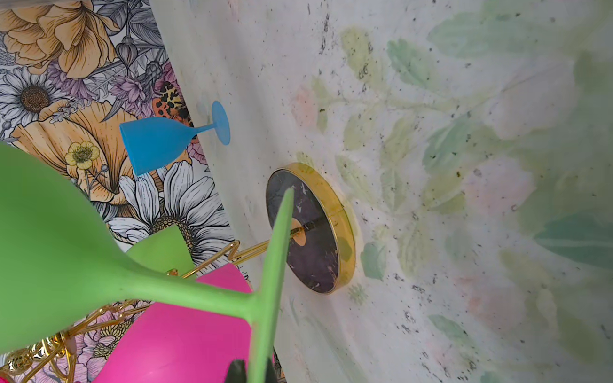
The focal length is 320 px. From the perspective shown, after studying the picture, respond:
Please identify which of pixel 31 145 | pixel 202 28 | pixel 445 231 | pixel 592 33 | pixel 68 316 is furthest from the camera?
pixel 31 145

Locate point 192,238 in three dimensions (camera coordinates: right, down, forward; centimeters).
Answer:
(-26.0, 10.0, 68.4)

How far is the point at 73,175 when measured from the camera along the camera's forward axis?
589 mm

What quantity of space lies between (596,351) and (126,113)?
0.766 m

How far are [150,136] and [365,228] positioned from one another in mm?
342

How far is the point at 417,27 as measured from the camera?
0.221 metres

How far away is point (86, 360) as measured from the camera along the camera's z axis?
21.59 inches

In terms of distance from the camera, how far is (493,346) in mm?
251

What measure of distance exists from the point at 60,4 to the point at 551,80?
0.873 metres

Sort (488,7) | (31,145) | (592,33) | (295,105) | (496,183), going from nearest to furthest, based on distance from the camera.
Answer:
(592,33), (488,7), (496,183), (295,105), (31,145)

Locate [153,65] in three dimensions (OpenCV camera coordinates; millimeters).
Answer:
(-366, -282, 709)

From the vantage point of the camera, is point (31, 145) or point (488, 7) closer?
point (488, 7)

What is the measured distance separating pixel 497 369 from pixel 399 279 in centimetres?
8.7

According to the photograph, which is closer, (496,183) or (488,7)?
(488,7)

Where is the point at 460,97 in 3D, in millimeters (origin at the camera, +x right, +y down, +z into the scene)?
(91, -53, 214)

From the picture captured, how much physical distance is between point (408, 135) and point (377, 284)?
5.97 inches

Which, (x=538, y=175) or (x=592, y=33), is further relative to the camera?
(x=538, y=175)

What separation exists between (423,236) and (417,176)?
4.6 cm

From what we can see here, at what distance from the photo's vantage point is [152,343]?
0.591 feet

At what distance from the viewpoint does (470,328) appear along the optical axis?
0.261 metres

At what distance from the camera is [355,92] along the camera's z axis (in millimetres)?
280

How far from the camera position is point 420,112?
23.9 centimetres

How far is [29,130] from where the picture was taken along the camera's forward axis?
563mm
